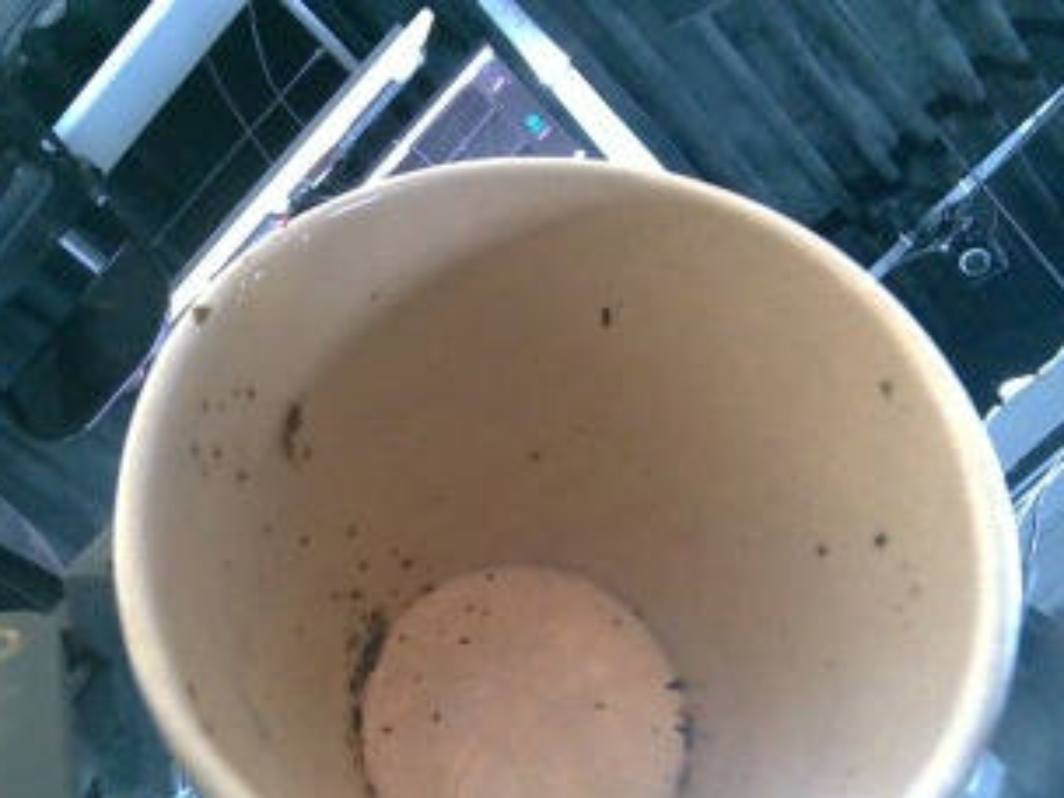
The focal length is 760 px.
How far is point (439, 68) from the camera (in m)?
1.753
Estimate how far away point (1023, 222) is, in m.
1.900
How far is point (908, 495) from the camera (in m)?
0.075
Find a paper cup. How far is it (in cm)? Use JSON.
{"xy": [558, 509], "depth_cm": 15.0}
